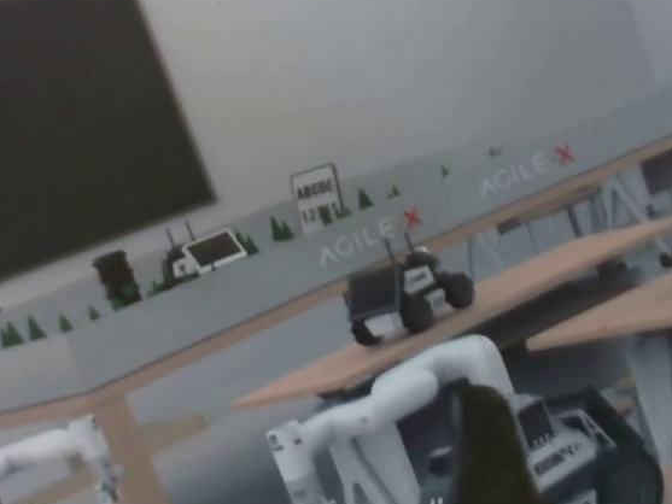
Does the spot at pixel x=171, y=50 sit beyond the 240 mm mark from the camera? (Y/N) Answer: Y
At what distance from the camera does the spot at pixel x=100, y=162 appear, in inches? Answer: The depth is 16.3 in.
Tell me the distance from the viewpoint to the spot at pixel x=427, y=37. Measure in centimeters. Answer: Its depth is about 50.2 cm.
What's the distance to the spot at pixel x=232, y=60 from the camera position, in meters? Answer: Around 0.429 m.
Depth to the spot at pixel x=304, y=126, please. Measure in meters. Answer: The camera is 0.433 m from the spot at pixel x=304, y=126.
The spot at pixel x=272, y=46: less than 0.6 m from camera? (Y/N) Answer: Y
